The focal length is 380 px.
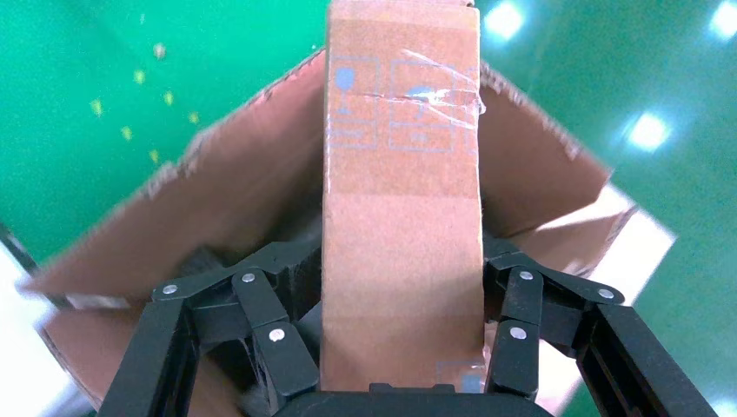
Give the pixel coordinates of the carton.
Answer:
(217, 201)

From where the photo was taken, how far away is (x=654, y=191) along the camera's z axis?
549mm

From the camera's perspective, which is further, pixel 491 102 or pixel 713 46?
pixel 713 46

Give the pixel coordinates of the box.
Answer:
(399, 227)

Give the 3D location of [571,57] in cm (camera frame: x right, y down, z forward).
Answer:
(30.7, -23.7, 57.6)

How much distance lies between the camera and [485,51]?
0.566m

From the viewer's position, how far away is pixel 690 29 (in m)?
0.597

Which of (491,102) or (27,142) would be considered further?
(27,142)

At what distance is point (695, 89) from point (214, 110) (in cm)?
72.1

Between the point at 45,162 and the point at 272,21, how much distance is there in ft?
1.166

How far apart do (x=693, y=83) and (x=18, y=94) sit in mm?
973

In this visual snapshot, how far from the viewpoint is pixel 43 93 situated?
502mm

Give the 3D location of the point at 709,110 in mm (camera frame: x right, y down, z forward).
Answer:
(519, -156, 576)

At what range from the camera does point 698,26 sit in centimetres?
59.9

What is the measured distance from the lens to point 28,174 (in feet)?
1.590

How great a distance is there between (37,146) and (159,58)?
0.634 ft

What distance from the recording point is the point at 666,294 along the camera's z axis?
52.5 cm

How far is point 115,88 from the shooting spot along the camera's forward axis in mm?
511
